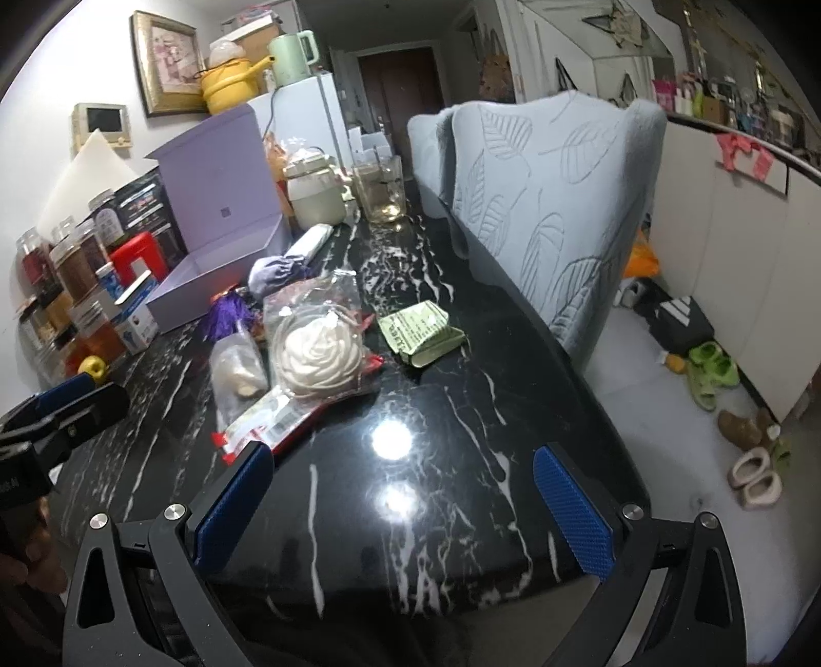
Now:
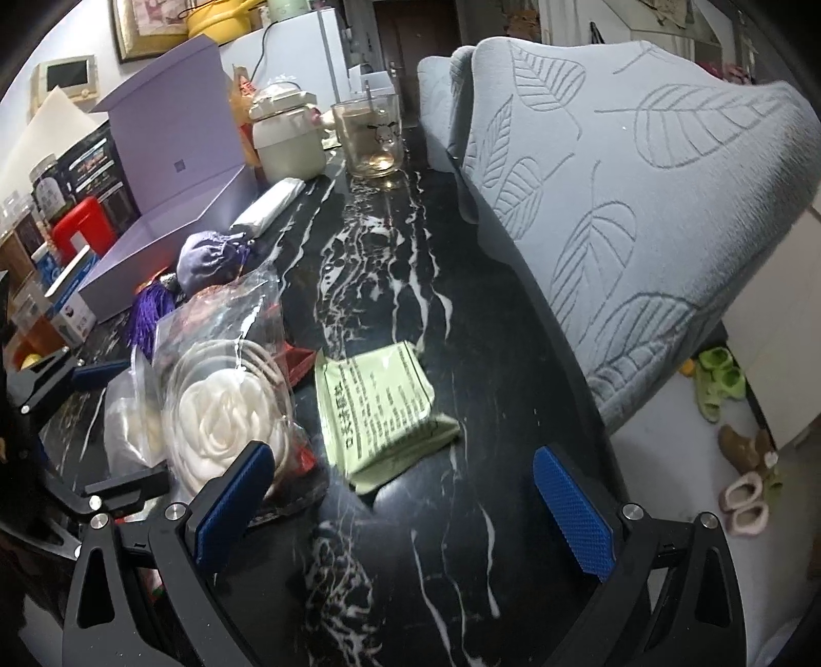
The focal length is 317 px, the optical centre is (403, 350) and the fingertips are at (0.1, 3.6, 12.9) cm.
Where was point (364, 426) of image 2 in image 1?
[410, 338]
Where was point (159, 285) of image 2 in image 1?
[234, 293]
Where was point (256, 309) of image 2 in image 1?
[337, 290]
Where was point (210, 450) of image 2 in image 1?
[310, 358]
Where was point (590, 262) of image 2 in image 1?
[542, 256]
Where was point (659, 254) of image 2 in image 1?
[576, 236]
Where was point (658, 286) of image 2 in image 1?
[578, 255]
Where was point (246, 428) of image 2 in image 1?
[336, 346]
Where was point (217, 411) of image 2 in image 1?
[317, 337]
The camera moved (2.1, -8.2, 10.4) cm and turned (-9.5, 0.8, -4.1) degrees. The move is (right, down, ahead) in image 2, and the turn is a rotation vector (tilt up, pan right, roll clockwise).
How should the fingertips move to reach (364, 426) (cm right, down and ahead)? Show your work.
Same point in image 1: (410, 338)
Lens distortion: small
Without the rotation = (410, 338) rotated by (9.5, -0.8, 4.1) degrees = (408, 285)
Shift in y = 285 - 426 = -141 px
Pixels from centre = 285 - 350 = -65 px
Depth = (focal length * move down - pixels from centre * move ahead) / shift = (317 * (-8.2) - (-65) * 10.4) / (-141) = (-2599.4 - (-676)) / (-141) = -1923.4 / (-141) = 13.6 cm
Right of the camera = (x - centre x) * depth / focal length = (364 - 403) * 13.6 / 317 = -1.7 cm
Down from the camera = (y - centre y) * depth / focal length = (426 - 350) * 13.6 / 317 = 3.3 cm
Offset = (right, down, depth) - fingertips = (-1.7, 3.3, 13.6) - (0.1, 3.6, 12.9) = (-1.8, -0.3, 0.7) cm
If I closed now, would that point be between the fingertips? maybe
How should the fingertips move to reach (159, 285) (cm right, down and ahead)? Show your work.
Same point in image 1: (234, 293)
Lens distortion: too large to triangulate
Estimated depth: about 22.8 cm
Right of the camera: about -23.0 cm
Down from the camera: about -6.2 cm
Offset = (right, down, depth) - fingertips = (-23.0, -6.2, 22.8) - (0.1, 3.6, 12.9) = (-23.1, -9.8, 9.9) cm
If I closed now, would that point be between the fingertips? no
